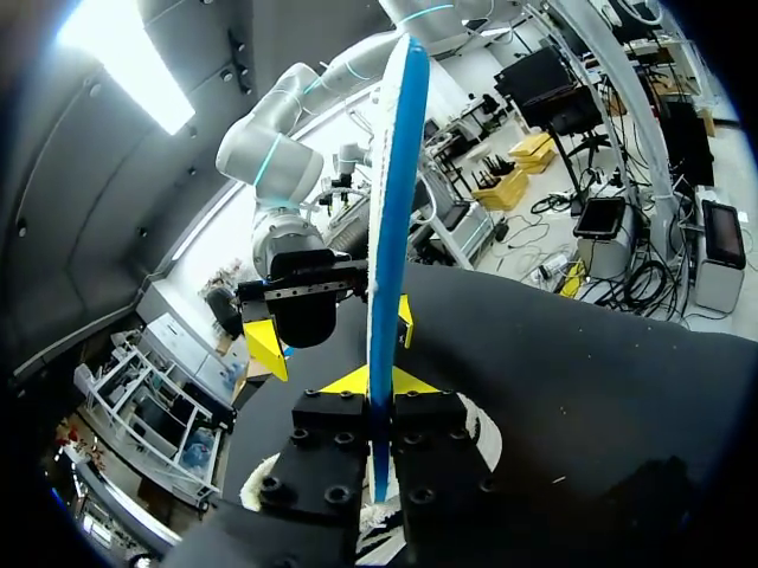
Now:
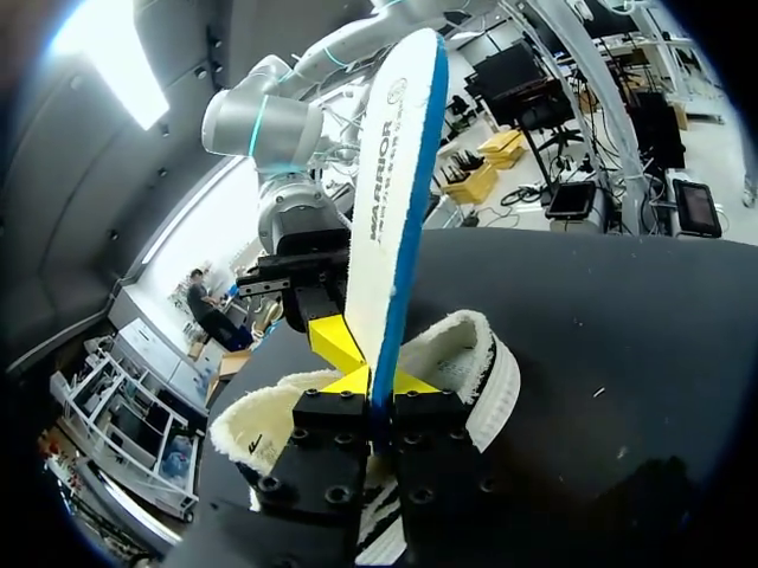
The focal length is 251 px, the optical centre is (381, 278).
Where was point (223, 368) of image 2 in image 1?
[250, 369]
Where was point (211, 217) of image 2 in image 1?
[242, 215]
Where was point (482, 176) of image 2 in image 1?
[513, 182]
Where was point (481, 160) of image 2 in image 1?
[512, 165]
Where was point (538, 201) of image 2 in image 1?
[568, 210]
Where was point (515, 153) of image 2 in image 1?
[546, 157]
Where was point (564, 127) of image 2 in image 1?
[594, 131]
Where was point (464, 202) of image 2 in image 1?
[494, 209]
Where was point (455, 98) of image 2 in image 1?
[485, 97]
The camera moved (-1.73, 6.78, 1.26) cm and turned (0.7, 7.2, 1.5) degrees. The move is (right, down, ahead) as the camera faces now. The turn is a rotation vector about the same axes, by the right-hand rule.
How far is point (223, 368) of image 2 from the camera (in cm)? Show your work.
Match in image 1: (250, 369)
Lens distortion: too large to triangulate
Depth ~ 112.8 cm
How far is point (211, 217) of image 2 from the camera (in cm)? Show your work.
Match in image 1: (242, 215)
Lens distortion: too large to triangulate
Depth ~ 367.3 cm
